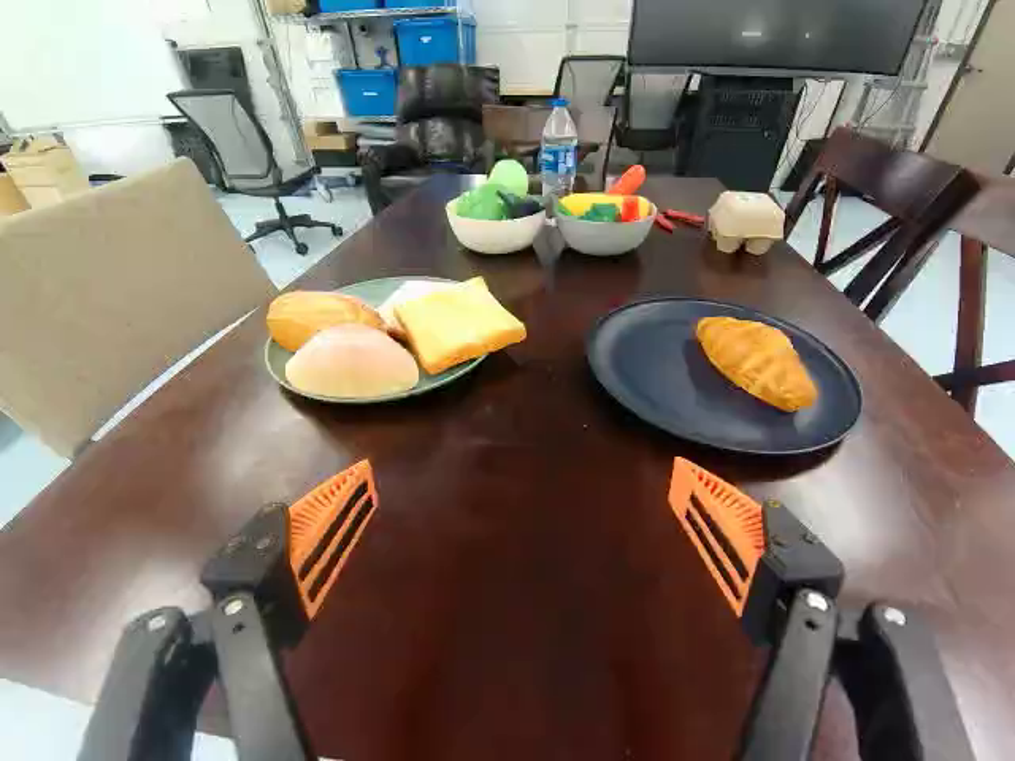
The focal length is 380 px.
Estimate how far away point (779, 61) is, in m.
2.40
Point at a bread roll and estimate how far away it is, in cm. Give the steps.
Location: (321, 314)
Edge pixels: (267, 326), (367, 305)
Span in the image = sqrt((367 - 267)**2 + (326 - 305)**2) = 102 px
Actual span ~ 10.7 cm
Distance from the camera = focal length * actual span / span in the image = 380 * 10.7 / 102 = 39.9 cm
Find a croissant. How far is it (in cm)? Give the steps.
Location: (757, 362)
Edge pixels: (695, 327), (817, 388)
Span in the image = sqrt((817 - 695)**2 + (388 - 327)**2) = 136 px
Actual span ~ 13.1 cm
Distance from the camera = focal length * actual span / span in the image = 380 * 13.1 / 136 = 36.6 cm
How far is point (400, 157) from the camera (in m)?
2.52
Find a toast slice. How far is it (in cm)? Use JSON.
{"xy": [457, 325], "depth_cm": 39.5}
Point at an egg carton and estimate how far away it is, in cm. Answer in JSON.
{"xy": [746, 222], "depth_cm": 60.1}
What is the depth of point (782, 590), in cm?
10.9
